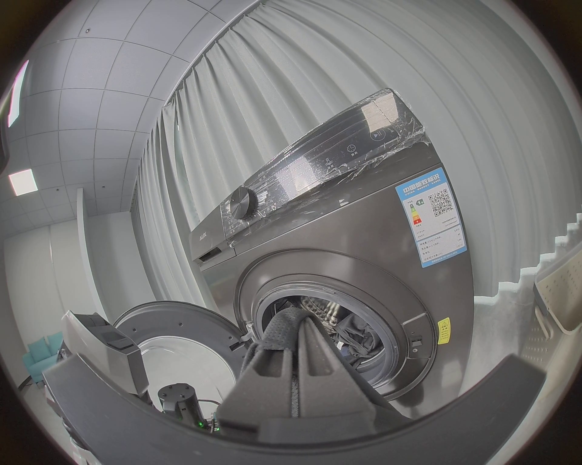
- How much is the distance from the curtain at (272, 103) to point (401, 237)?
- about 1.05 m
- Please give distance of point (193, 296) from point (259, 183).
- about 1.65 m
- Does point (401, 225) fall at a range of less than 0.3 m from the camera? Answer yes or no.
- yes
